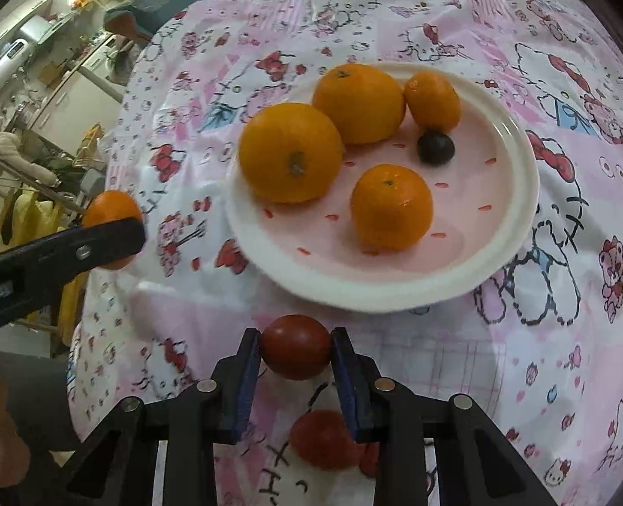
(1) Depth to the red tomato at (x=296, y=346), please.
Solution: About 10.5 centimeters.
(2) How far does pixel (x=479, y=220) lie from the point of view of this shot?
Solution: About 12.3 centimeters.
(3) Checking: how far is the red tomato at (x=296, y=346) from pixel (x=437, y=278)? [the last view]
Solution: About 6.8 centimeters.
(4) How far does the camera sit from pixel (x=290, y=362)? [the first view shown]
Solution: About 10.5 centimeters.
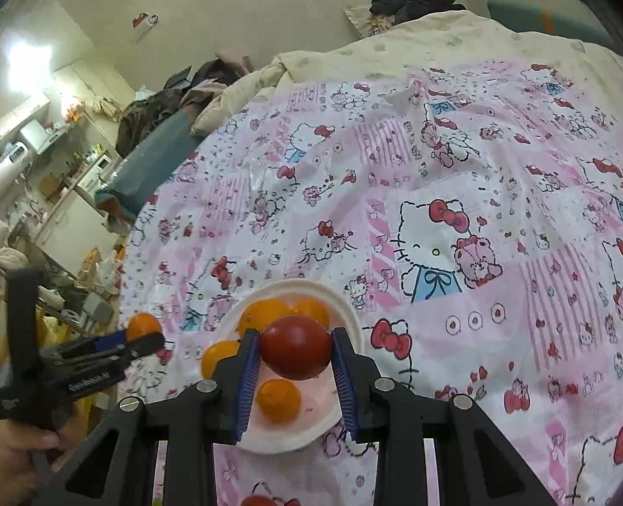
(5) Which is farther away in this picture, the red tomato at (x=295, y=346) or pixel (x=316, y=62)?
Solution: Pixel (x=316, y=62).
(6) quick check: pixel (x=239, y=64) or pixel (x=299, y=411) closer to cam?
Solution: Pixel (x=299, y=411).
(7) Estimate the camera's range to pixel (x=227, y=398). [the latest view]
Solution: About 6.9 centimeters.
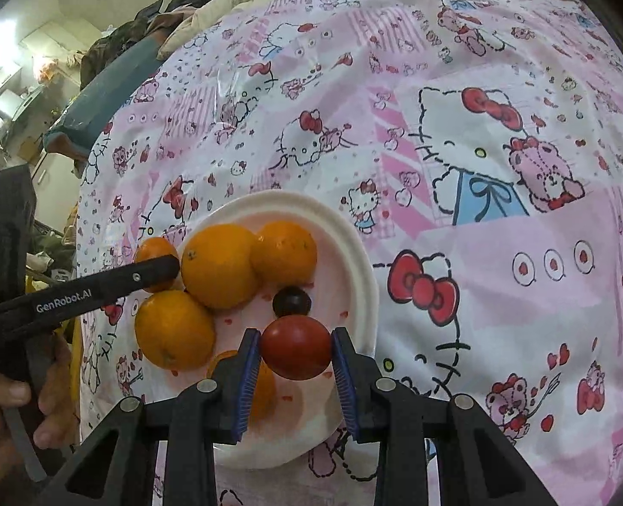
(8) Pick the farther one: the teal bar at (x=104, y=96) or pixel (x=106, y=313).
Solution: The teal bar at (x=104, y=96).
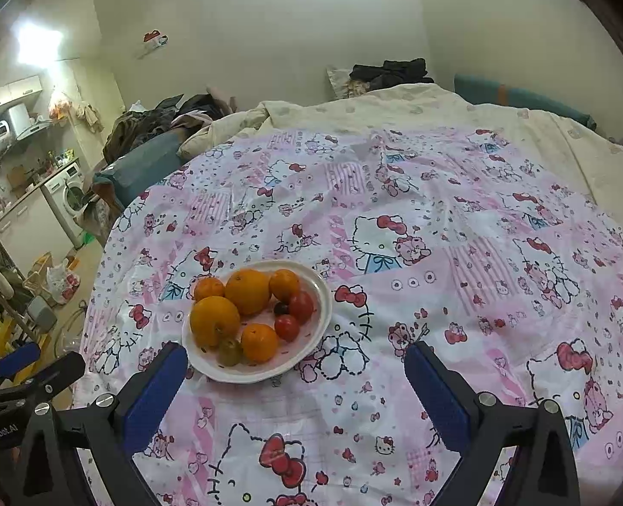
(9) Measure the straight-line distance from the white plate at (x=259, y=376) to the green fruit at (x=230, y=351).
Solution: About 5.5 centimeters.
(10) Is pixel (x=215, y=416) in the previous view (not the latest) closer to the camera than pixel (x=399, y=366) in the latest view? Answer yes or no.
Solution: Yes.
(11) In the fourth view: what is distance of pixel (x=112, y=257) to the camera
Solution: About 44.6 centimeters.
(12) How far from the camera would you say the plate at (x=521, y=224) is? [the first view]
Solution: About 9.7 centimeters.
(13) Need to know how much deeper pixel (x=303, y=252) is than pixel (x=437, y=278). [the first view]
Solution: About 4.0 centimeters.
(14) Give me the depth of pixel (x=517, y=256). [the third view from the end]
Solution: About 19.6 centimeters.
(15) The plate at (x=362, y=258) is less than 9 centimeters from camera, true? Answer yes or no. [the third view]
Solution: No.
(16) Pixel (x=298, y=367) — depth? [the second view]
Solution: About 10.5 centimeters.
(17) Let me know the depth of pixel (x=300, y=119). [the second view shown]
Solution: About 54.2 centimeters.
